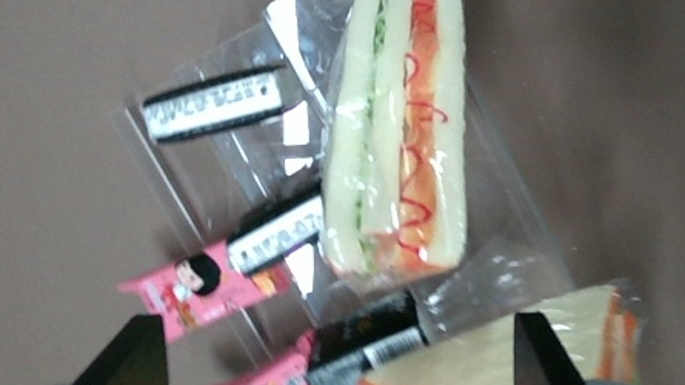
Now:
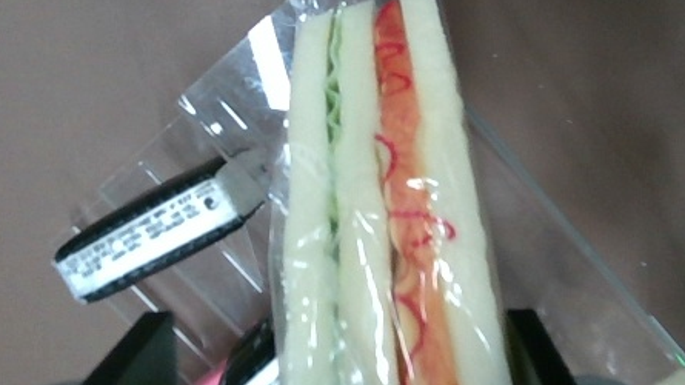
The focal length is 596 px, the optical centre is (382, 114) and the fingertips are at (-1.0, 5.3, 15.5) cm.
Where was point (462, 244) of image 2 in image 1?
[450, 126]
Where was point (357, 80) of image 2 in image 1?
[398, 20]
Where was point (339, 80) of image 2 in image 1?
[385, 17]
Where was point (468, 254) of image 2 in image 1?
[453, 133]
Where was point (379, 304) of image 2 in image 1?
[394, 147]
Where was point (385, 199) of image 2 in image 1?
[406, 93]
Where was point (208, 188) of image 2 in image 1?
[266, 79]
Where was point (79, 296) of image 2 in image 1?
[153, 137]
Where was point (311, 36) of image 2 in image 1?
out of view
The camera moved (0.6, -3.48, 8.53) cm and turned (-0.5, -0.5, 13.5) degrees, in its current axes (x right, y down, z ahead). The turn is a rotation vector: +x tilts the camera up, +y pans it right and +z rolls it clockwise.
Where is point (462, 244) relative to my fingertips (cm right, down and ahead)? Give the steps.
In image 1: (450, 126)
Lens distortion: small
Corrected for the turn = (450, 126) rotated by (0.5, 0.5, -13.5) degrees = (456, 104)
Parallax in y = 104 - 244 = -140 px
Pixels from centre = 104 - 114 = -10 px
Depth = (focal length * move down - pixels from centre * move ahead) / parallax = (596 * (-3.48) - (-10) * 8.53) / (-140) = (-2074.08 - (-85.3)) / (-140) = -1988.78 / (-140) = 14.2 cm
Right of the camera = (x - centre x) * depth / focal length = (462 - 382) * 14.2 / 596 = 1.9 cm
Down from the camera = (y - centre y) * depth / focal length = (244 - 114) * 14.2 / 596 = 3.1 cm
From the fingertips = (right, down, depth) - fingertips = (1.9, 3.1, 14.2) - (-1.0, 5.3, 15.5) = (2.9, -2.2, -1.3) cm
Is that point where the fingertips would close? no
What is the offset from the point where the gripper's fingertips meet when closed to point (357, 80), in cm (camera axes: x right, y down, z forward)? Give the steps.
In image 1: (398, 20)
Lens distortion: small
Corrected for the turn = (398, 20) rotated by (0.5, 0.5, -13.5) degrees = (380, 13)
Parallax in y = 13 - 80 = -67 px
Pixels from centre = 13 - 114 = -101 px
Depth = (focal length * move down - pixels from centre * move ahead) / parallax = (596 * (-3.48) - (-101) * 8.53) / (-67) = (-2074.08 - (-861.53)) / (-67) = -1212.55 / (-67) = 18.1 cm
Right of the camera = (x - centre x) * depth / focal length = (357 - 382) * 18.1 / 596 = -0.8 cm
Down from the camera = (y - centre y) * depth / focal length = (80 - 114) * 18.1 / 596 = -1.0 cm
From the fingertips = (right, down, depth) - fingertips = (-0.8, -1.0, 18.1) - (-1.0, 5.3, 15.5) = (0.2, -6.3, 2.6) cm
Is that point where the fingertips would close? no
